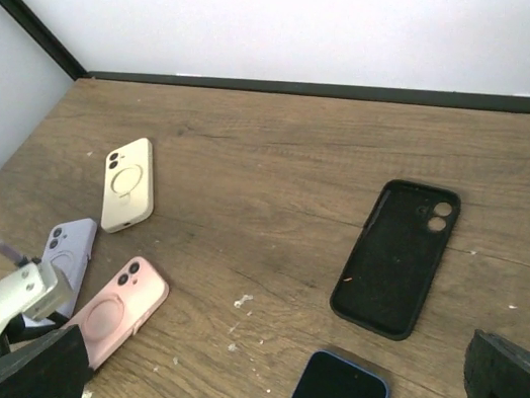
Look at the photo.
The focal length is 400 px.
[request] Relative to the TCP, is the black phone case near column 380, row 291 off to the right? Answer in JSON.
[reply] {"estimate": true}
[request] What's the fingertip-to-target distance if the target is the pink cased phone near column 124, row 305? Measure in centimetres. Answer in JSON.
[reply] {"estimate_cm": 39.4}
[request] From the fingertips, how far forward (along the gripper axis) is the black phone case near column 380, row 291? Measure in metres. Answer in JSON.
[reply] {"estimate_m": 0.222}
